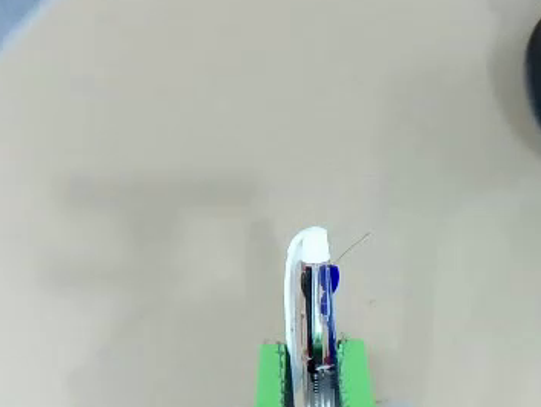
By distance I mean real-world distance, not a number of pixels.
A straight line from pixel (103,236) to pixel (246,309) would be 7 cm long.
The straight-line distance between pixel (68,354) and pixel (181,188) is 9 cm.
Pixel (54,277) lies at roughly 22 cm from the camera.
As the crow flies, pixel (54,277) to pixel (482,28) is 21 cm.
